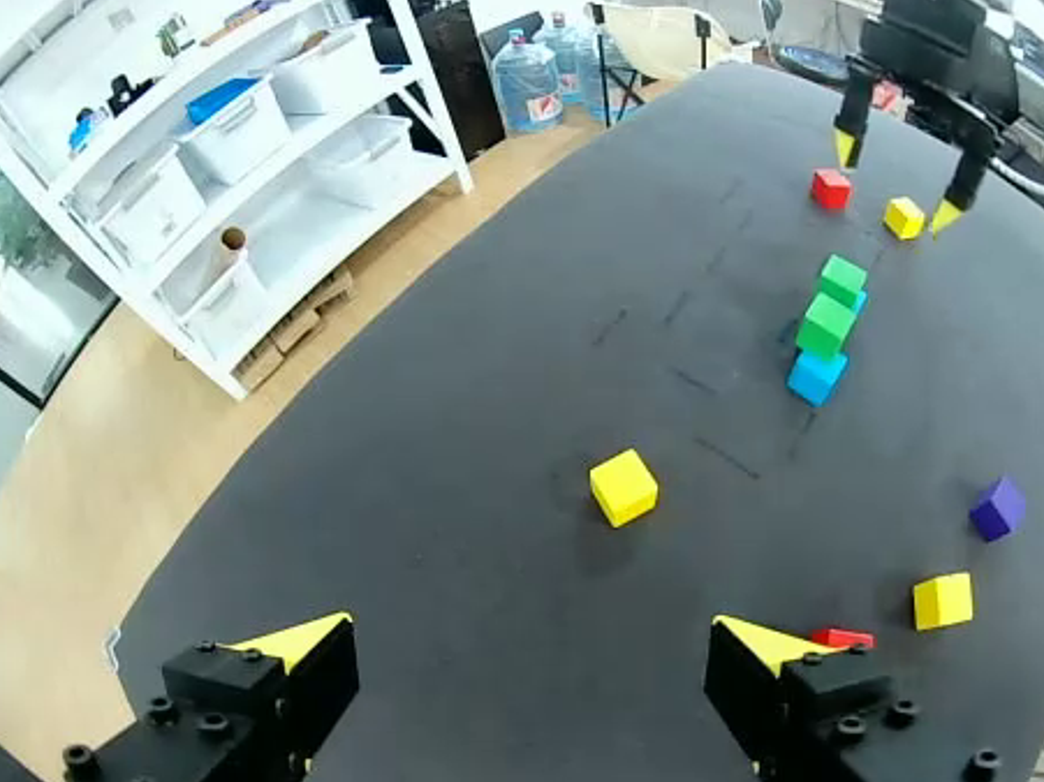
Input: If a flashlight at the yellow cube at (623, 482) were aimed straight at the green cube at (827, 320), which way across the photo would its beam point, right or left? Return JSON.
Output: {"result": "right"}
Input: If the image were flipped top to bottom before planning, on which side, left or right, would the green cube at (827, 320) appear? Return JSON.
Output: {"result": "right"}
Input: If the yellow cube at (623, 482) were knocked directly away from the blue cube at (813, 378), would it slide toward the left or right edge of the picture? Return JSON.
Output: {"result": "left"}
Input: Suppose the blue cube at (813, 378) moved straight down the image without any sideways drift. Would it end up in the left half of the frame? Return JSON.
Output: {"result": "no"}
